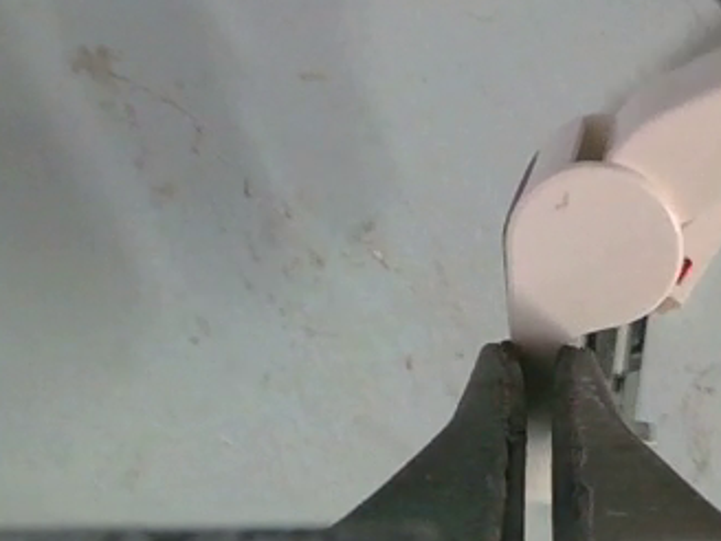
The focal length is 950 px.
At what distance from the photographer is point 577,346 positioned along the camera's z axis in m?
0.135

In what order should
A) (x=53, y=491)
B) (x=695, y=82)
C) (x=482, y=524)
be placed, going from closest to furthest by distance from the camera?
(x=482, y=524) < (x=695, y=82) < (x=53, y=491)

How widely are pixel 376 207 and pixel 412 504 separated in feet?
0.585

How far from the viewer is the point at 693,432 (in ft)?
0.811

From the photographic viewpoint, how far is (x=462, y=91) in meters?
0.273

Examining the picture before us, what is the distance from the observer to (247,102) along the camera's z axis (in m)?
0.268

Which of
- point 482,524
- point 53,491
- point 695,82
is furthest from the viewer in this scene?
point 53,491

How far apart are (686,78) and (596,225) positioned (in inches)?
0.96

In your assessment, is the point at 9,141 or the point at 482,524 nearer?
the point at 482,524

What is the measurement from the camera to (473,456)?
0.322 ft

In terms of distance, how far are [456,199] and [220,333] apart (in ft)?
0.235

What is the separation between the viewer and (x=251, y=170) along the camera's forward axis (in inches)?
10.31

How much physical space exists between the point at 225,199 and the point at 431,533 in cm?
18.8

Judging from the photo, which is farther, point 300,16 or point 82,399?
point 300,16

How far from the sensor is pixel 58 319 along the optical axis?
24.7 cm

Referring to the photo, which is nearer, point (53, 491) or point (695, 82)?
point (695, 82)

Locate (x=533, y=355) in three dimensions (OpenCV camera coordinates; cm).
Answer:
(2.5, 1.2, 13.7)

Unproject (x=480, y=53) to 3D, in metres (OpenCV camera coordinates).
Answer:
(0.036, -0.064, 0.277)

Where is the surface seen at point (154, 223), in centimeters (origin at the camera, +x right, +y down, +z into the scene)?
(-5.0, -1.2, 25.6)

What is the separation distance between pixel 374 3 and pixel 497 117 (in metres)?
0.049

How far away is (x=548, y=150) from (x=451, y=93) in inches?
5.36

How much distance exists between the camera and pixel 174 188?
0.850 ft

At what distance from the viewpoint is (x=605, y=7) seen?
0.285 meters
